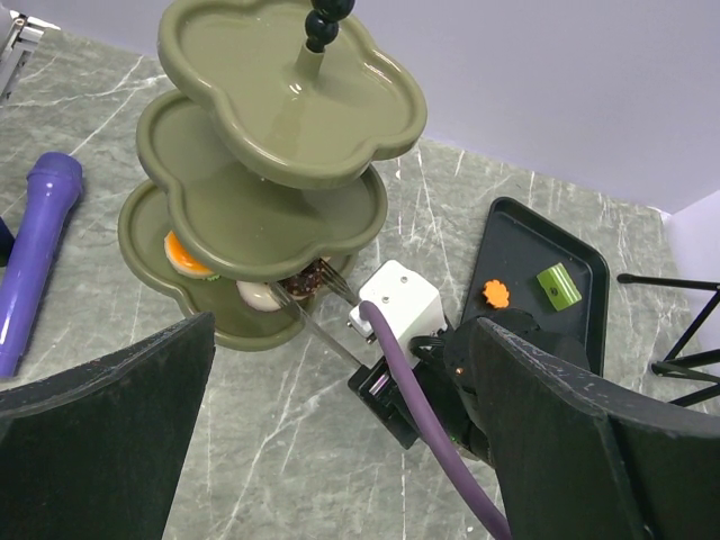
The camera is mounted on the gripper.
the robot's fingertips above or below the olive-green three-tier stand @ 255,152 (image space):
below
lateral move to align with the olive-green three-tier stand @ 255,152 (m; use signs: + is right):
-0.06
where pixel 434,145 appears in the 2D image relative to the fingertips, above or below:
above
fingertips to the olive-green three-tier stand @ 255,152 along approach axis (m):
0.15
